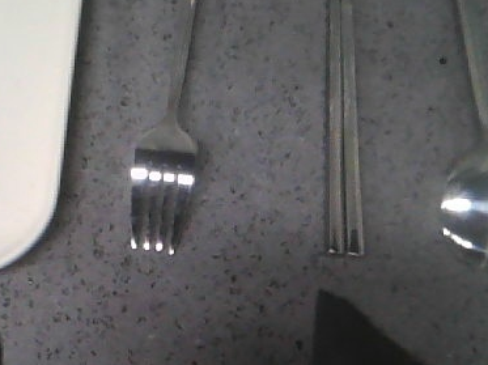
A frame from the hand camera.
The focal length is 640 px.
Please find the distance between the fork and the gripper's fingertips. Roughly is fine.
14 centimeters

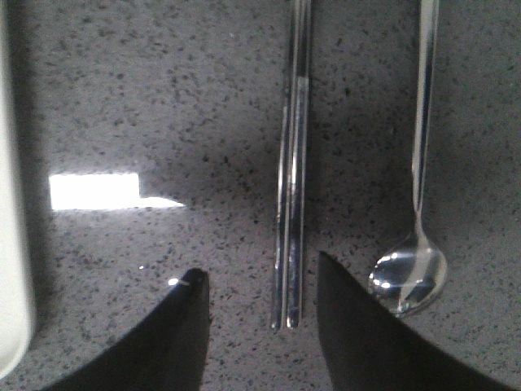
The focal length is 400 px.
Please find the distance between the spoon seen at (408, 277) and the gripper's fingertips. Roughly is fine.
10 centimeters

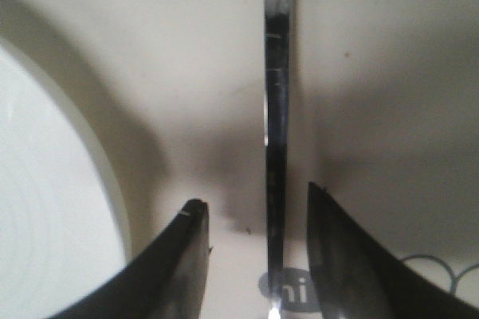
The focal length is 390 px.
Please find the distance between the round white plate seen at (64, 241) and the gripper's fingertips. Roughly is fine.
8 centimeters

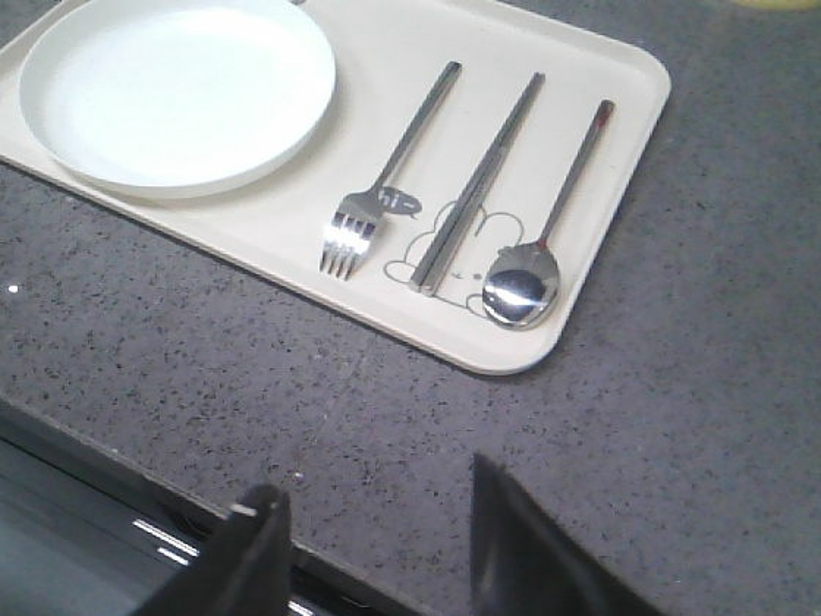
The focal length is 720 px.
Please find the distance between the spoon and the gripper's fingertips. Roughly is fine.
27 centimeters

